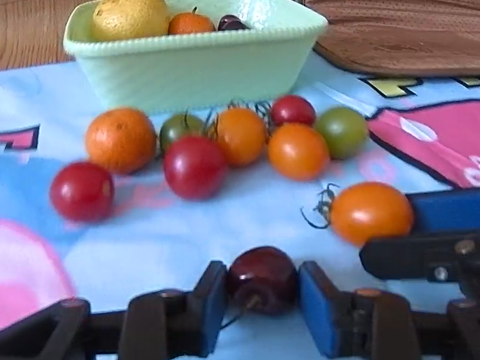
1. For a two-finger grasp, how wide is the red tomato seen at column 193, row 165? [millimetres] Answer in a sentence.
Side to side, the width of the red tomato seen at column 193, row 165 is about 29 millimetres.
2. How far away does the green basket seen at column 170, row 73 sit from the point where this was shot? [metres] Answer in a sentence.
The green basket seen at column 170, row 73 has a depth from the camera of 0.251 metres.
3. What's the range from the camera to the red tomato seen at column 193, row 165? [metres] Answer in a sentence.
The range from the camera to the red tomato seen at column 193, row 165 is 0.193 metres.
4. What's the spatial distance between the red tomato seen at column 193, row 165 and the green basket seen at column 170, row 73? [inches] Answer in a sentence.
In the real scene, the red tomato seen at column 193, row 165 and the green basket seen at column 170, row 73 are separated by 3.3 inches, point to point.
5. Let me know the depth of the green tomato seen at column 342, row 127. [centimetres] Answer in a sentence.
The green tomato seen at column 342, row 127 is at a depth of 22.6 centimetres.
